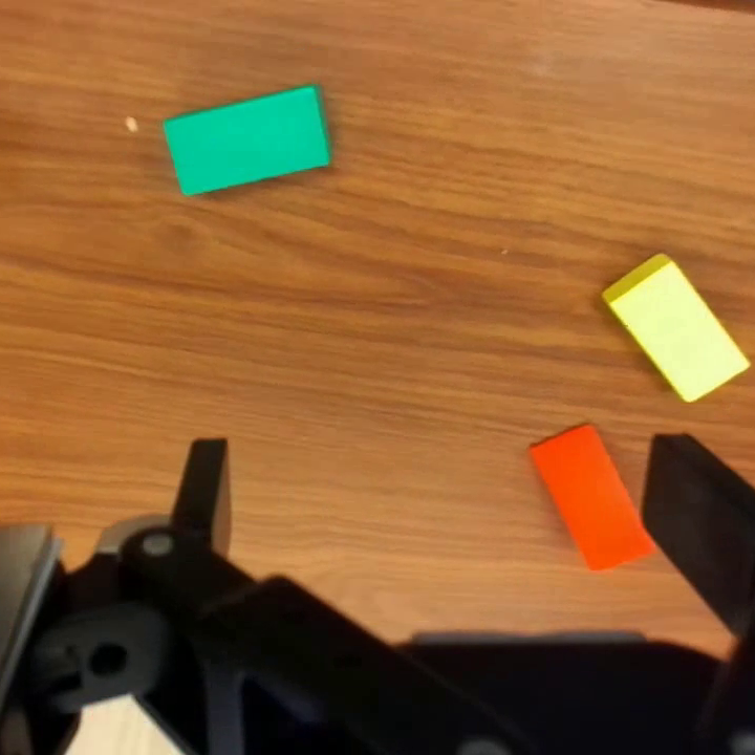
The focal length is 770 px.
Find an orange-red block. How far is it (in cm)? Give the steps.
Position in the image: (591, 496)
Endpoints: (558, 434), (624, 563)
Size in pixels = sqrt((624 - 558)**2 + (563 - 434)**2) = 145 px
True size ~ 7.2 cm
Distance = focal length * true size / size in pixels = 770 * 7.2 / 145 = 38.2 cm
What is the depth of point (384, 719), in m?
0.074
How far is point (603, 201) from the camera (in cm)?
31.7
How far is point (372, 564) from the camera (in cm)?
40.2
